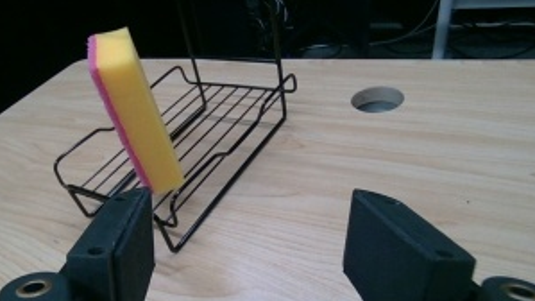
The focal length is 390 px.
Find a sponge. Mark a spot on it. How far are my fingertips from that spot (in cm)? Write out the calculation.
Where the fingertips would meet: pixel (248, 226), depth: about 11.2 cm
Sponge: pixel (117, 70), depth: about 24.0 cm
Forward = object depth - fingertip depth = 24.0 - 11.2 = 12.8 cm
Right of the fingertips: about -7.1 cm
Down from the fingertips: about -8.9 cm
Straight-line distance = sqrt(forward^2 + right^2 + down^2) = sqrt(12.8^2 + (-7.1)^2 + (-8.9)^2) = 17.1 cm
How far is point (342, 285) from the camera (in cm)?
25.1
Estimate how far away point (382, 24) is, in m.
1.936
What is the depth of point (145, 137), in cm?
27.2
